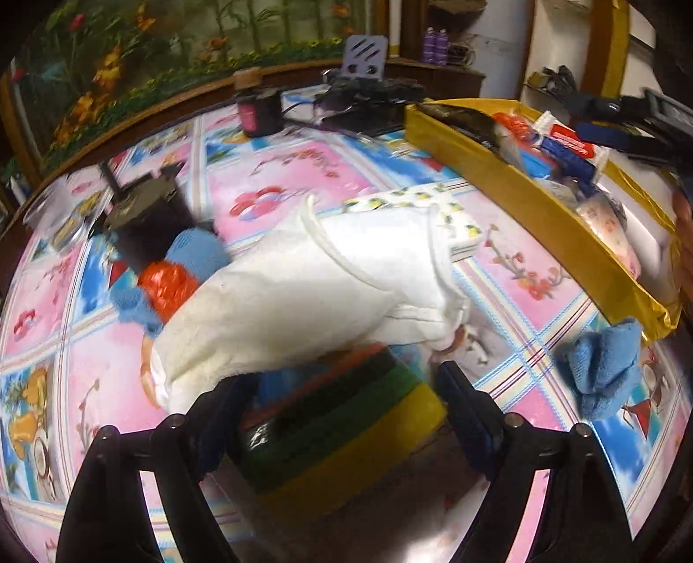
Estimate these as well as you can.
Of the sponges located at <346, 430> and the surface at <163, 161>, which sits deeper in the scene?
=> The surface at <163, 161> is further.
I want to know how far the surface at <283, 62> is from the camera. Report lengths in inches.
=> It's 35 in away.
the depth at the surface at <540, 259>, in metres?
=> The camera is 0.16 m from the surface at <540, 259>.
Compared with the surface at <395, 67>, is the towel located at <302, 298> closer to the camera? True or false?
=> true
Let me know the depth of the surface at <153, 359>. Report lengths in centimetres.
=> The surface at <153, 359> sits about 9 cm away.
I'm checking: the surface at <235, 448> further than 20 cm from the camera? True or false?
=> false
